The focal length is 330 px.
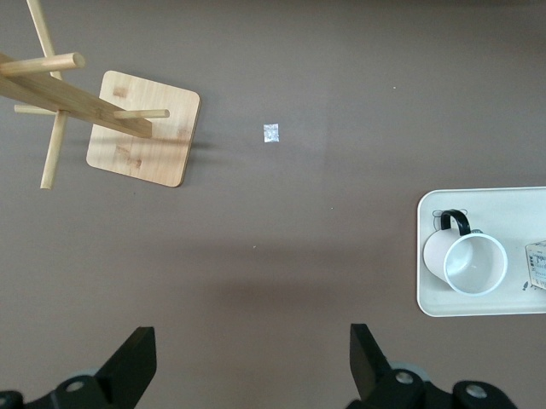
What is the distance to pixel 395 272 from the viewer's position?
56.6 centimetres

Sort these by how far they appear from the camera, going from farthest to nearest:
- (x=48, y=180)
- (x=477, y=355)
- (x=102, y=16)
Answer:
1. (x=477, y=355)
2. (x=102, y=16)
3. (x=48, y=180)

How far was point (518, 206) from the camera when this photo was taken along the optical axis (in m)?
0.56

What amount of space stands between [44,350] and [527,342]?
848 mm

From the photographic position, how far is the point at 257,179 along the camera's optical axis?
21.81 inches

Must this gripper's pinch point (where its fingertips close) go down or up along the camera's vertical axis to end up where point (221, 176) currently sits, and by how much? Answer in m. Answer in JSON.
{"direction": "up", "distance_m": 0.115}

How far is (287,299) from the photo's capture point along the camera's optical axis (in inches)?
22.40

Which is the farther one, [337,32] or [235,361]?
[235,361]

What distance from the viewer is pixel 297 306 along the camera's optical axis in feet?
1.87

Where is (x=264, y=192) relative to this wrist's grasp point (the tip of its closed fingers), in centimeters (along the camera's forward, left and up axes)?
(39.1, 0.9, 8.8)

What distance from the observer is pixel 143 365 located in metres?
0.14

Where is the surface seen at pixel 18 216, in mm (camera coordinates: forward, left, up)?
(560, 440, -13)

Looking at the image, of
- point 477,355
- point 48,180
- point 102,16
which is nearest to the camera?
point 48,180

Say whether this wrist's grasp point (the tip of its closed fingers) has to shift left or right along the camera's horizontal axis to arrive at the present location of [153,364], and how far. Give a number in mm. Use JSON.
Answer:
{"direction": "left", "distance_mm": 46}

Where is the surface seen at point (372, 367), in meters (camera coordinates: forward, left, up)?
(0.115, -0.034, -0.056)

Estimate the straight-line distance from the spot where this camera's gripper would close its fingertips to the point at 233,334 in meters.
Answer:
0.44

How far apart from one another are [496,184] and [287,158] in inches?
14.10

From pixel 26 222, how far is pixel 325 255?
51.3cm

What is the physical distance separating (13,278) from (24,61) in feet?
1.59

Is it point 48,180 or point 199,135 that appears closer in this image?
point 48,180

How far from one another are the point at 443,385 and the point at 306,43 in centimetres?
63.4

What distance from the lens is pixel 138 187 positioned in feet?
1.82

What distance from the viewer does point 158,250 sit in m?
0.56

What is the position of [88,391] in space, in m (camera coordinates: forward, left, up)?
(0.101, 0.058, -0.056)

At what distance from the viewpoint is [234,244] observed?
1.845 ft

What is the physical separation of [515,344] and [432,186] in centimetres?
31.9

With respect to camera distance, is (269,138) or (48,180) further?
(269,138)
